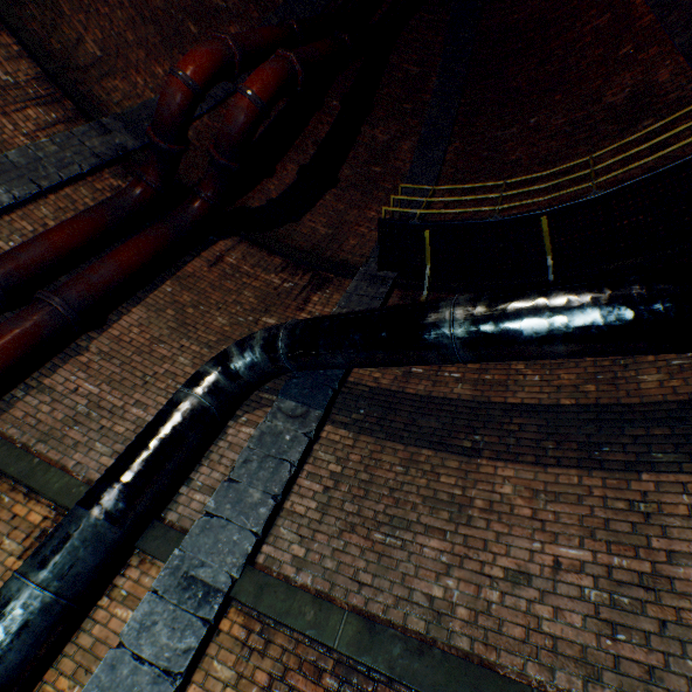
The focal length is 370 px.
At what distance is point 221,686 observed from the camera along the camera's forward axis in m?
2.97

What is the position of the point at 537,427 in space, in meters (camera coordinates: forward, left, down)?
(3.89, -1.98, 0.84)

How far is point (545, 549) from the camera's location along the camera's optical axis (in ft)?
10.00

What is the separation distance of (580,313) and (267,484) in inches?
129

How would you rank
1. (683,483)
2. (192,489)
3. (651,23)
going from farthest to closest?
(651,23)
(192,489)
(683,483)

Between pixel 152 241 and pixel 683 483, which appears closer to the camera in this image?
pixel 683 483

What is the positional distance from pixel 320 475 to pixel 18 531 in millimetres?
3042

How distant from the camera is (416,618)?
3008 millimetres

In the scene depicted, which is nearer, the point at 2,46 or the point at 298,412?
the point at 298,412

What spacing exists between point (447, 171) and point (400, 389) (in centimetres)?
578

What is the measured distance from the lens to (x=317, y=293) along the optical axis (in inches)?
258

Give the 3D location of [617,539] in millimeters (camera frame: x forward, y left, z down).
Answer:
(2879, -2082, 1484)

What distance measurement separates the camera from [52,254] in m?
4.94

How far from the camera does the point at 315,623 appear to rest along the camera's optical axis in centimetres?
308

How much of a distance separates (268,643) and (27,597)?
1910 mm

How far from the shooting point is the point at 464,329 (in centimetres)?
312

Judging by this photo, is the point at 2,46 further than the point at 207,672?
Yes

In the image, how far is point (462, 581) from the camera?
310cm

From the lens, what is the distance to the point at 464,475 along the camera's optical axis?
3.80m

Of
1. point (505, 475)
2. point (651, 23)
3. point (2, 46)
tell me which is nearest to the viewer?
point (505, 475)

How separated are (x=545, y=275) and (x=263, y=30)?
6.03 metres

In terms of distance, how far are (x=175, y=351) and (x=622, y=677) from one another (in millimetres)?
5527

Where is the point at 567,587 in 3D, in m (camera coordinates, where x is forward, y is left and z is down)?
(2.80, -1.65, 1.80)
